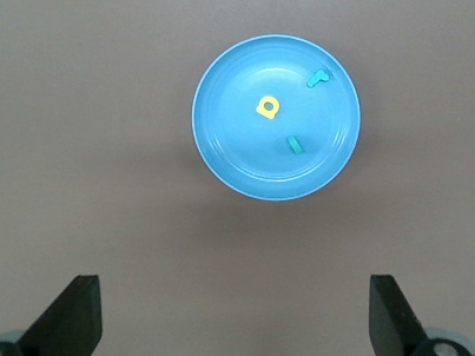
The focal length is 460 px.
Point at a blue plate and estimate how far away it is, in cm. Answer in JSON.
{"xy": [276, 100], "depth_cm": 55.0}
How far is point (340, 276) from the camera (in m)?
0.587
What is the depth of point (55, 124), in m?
0.567
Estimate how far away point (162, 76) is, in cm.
55.6
